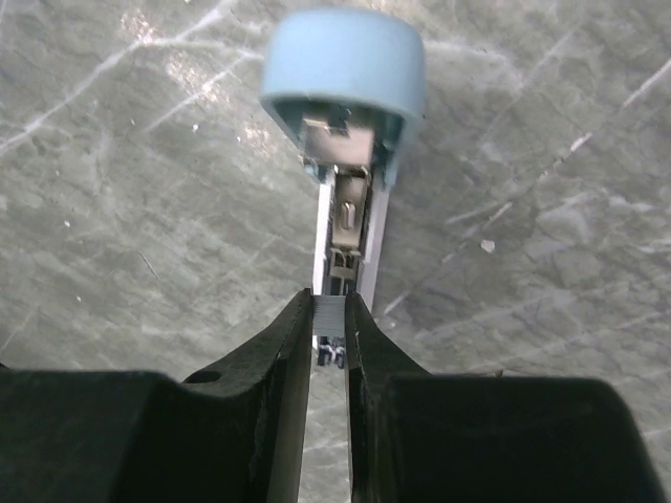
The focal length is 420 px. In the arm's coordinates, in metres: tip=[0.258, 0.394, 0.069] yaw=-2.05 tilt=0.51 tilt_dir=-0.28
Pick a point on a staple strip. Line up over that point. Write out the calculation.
Staple strip: at (328, 311)
Spot straight below the gripper: (337, 274)
Offset right in the image ≈ -0.001 m
Offset up in the image ≈ -0.009 m
Image right, in the arm's axes = (cos(yaw), sin(yaw)) = (cos(-2.05), sin(-2.05)) = (-0.461, -0.887)
Image up, in the arm's axes = (-sin(yaw), cos(yaw)) = (0.887, -0.461)
Move = offset right * image right + offset up * image up = -0.001 * (-0.461, -0.887) + (-0.009) * (0.887, -0.461) = (-0.008, 0.005) m
Target = tip + move = (0.258, 0.394) + (-0.008, 0.005) = (0.250, 0.399) m
Distance to move = sqrt((-0.008)^2 + 0.005^2) = 0.009 m
Lined up before moving (within 0.02 m)? 0.009 < 0.02, so yes
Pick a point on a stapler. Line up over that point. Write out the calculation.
Stapler: at (344, 73)
Spot straight below the gripper: (337, 274)
Offset right in the image ≈ 0.015 m
Offset up in the image ≈ 0.074 m
Image right, in the arm's axes = (cos(yaw), sin(yaw)) = (cos(-2.05), sin(-2.05)) = (-0.461, -0.887)
Image up, in the arm's axes = (-sin(yaw), cos(yaw)) = (0.887, -0.461)
Move = offset right * image right + offset up * image up = 0.015 * (-0.461, -0.887) + 0.074 * (0.887, -0.461) = (0.059, -0.047) m
Target = tip + move = (0.258, 0.394) + (0.059, -0.047) = (0.317, 0.347) m
Distance to move = sqrt(0.059^2 + (-0.047)^2) = 0.075 m
Lined up before moving (within 0.02 m)? 0.075 >= 0.02, so no
